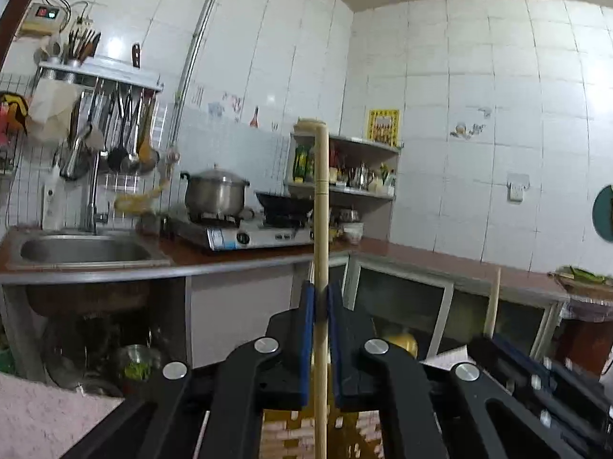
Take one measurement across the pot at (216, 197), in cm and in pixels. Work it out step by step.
Real size ≈ 18.2 cm
Opposite edges: (213, 215), (215, 166)
Size in pixels = √((215 - 213)² + (215 - 166)²) = 49 px
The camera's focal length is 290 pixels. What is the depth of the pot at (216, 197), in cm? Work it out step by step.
Distance from the camera = focal length × real size / size in pixels = 290 × 18.2 / 49 = 107.7 cm
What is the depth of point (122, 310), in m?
0.679
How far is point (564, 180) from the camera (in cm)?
126.6
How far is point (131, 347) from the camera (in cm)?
82.3
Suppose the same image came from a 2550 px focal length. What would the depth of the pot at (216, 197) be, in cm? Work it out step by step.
Distance from the camera = focal length × real size / size in pixels = 2550 × 18.2 / 49 = 947.1 cm
